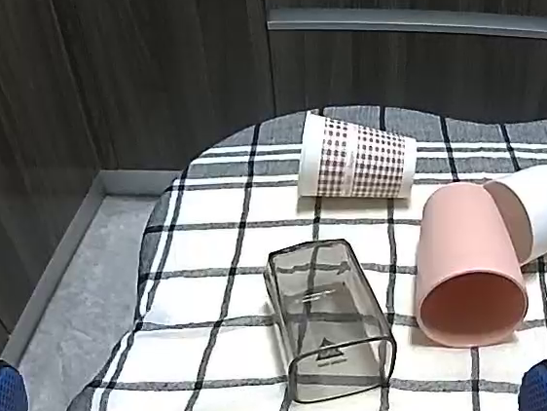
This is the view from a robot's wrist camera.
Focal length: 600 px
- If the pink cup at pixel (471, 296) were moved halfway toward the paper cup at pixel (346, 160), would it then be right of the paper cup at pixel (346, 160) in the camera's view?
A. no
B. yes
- B
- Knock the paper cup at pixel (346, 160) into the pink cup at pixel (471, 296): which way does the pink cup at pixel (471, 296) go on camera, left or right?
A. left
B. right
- B
